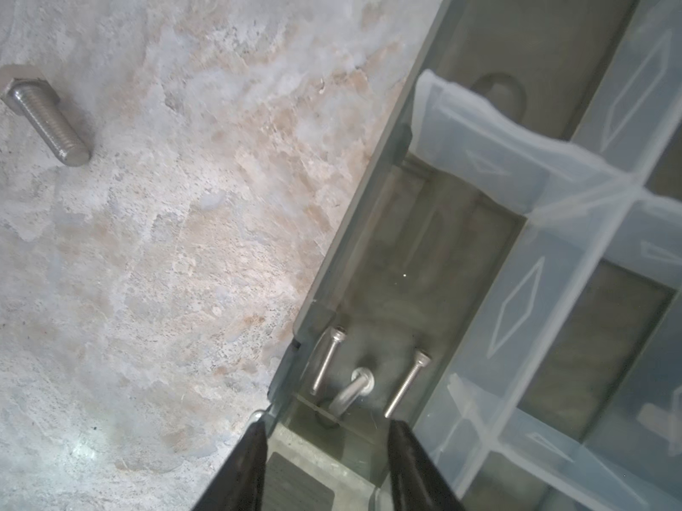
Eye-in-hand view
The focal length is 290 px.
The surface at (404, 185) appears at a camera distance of 143 mm.
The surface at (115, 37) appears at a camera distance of 168 mm.
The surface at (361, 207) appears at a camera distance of 146 mm.
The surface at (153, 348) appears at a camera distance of 163 mm.
